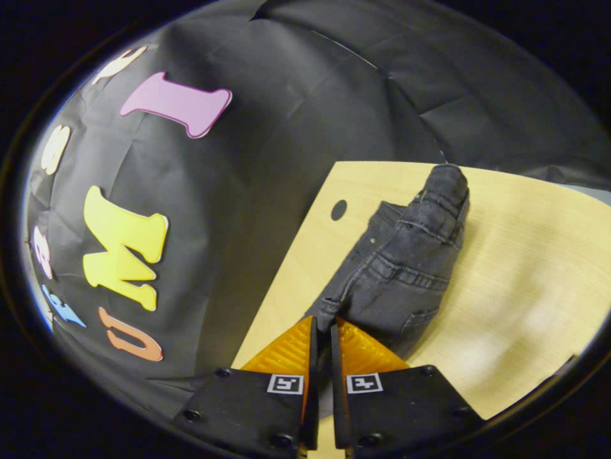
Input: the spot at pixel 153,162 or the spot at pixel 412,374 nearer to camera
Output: The spot at pixel 412,374 is in front.
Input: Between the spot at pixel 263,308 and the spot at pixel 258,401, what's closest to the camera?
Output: The spot at pixel 258,401 is closer.
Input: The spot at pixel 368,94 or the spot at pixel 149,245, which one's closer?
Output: The spot at pixel 149,245 is closer to the camera.
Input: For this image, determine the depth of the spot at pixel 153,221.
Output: The depth is 409 millimeters.
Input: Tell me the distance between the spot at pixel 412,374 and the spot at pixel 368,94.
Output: roughly 824 millimeters
